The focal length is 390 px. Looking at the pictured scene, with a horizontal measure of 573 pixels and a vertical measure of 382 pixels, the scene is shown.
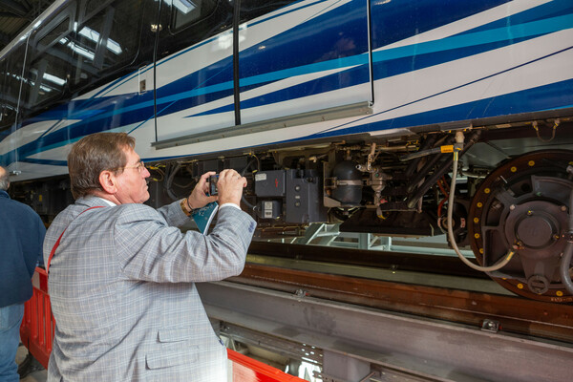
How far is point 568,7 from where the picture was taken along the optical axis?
149 centimetres

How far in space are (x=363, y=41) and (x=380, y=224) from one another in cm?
143

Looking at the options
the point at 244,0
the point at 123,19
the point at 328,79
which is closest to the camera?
the point at 328,79

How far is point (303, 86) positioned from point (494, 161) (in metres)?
1.69

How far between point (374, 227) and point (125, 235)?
2078mm

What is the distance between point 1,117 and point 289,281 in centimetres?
616

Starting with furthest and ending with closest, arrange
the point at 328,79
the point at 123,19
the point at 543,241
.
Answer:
the point at 123,19
the point at 328,79
the point at 543,241

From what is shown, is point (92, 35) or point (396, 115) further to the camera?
point (92, 35)

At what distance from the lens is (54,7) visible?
16.5 feet

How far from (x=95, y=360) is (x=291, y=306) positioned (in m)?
1.64

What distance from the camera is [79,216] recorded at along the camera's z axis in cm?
140

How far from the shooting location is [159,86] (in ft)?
10.8

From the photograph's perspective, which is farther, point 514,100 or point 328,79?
point 328,79

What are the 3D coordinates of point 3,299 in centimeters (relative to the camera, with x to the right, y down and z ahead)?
(-213, 81, 295)

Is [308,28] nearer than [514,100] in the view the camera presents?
No

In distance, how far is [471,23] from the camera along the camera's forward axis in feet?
5.66

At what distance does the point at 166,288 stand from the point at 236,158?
1.62m

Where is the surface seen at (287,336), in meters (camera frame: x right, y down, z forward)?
(0.01, 0.99, 2.66)

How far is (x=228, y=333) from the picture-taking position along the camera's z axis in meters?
3.12

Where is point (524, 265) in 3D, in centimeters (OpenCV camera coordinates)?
(116, 36, 191)

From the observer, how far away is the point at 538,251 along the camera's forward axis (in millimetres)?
1844

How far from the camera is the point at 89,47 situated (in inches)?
166

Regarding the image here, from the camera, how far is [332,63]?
222cm
